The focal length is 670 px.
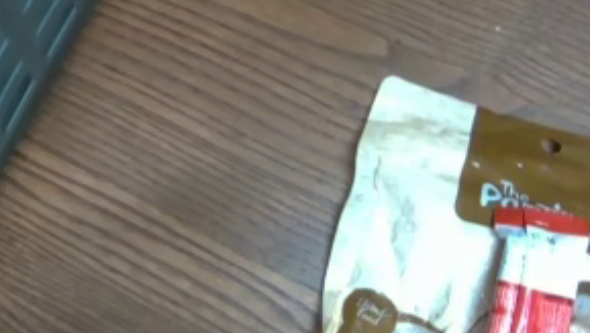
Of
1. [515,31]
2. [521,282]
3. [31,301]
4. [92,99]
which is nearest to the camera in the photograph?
[521,282]

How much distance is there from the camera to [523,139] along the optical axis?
31.6cm

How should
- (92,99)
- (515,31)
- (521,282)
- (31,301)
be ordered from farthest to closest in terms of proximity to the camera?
(515,31), (92,99), (31,301), (521,282)

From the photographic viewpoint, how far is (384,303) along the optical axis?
29.0cm

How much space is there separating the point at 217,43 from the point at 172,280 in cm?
11.6

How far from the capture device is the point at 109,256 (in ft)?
0.966

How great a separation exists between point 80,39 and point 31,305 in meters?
0.131

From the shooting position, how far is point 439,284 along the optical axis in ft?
0.947

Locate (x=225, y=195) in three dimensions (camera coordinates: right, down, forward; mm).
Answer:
(-33, 13, 305)

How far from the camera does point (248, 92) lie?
1.041 ft

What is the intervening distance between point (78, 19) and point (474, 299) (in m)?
0.205

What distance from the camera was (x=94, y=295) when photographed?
29.0 cm

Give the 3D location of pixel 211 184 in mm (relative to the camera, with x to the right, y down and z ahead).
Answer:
(-40, 8, 306)

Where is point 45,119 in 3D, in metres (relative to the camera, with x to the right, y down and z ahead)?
(-0.121, -0.023, 0.307)

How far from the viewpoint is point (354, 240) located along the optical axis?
0.301 metres

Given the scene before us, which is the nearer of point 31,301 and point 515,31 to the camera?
point 31,301

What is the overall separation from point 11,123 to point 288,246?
0.132 meters

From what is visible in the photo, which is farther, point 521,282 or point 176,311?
point 176,311

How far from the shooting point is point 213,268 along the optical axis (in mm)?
297

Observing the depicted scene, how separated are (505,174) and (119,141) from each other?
0.566ft

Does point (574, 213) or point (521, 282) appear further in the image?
point (574, 213)

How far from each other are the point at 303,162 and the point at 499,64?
0.334 feet

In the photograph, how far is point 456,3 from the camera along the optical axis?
1.099ft
